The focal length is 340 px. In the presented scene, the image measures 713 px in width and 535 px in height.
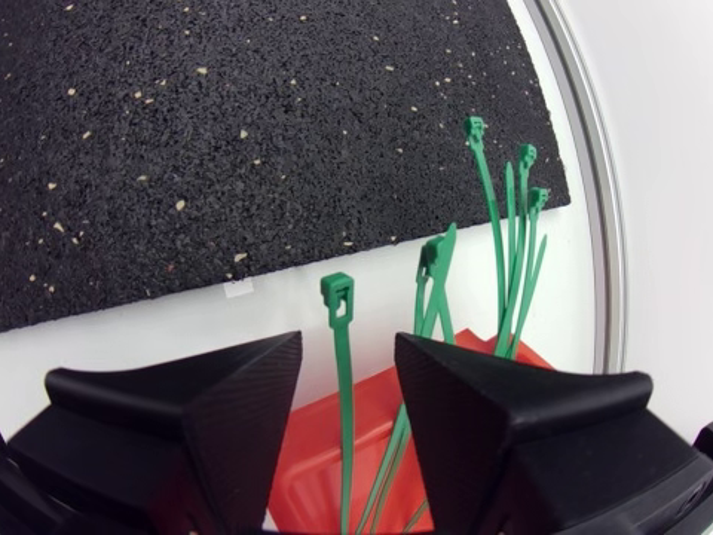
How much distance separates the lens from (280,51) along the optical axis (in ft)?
0.516

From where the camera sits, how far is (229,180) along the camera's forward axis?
150mm

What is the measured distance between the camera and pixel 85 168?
0.380ft

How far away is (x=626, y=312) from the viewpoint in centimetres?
33.9

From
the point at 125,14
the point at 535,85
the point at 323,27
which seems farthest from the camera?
the point at 535,85

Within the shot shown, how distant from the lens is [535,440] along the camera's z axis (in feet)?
0.165

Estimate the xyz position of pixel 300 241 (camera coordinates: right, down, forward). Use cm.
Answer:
(-2.8, -1.3, 16.7)

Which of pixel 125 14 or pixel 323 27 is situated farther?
pixel 323 27

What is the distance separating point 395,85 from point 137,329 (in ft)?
0.673

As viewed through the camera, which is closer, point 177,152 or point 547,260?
point 177,152

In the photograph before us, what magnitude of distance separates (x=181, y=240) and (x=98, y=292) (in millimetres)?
49

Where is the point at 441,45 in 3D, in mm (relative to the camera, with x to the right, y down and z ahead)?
(66, -168, 211)

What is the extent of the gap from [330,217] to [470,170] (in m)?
0.112

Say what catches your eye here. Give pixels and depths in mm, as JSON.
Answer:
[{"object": "red box", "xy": [300, 461], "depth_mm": 111}]

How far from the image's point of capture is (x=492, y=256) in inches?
9.71

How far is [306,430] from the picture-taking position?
4.78 inches

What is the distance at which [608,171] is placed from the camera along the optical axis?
1.003 ft
